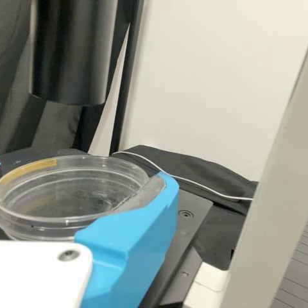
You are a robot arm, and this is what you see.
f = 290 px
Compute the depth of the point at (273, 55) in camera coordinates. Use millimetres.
Roughly 830 millimetres from the viewpoint.
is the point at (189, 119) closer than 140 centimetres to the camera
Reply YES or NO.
YES
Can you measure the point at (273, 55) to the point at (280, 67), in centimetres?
Around 4.0 centimetres, point to point.
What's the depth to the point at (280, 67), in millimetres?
Roughly 829 millimetres.
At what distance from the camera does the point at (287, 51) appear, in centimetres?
Estimated at 81.2 centimetres.
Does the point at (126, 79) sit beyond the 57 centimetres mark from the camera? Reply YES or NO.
YES
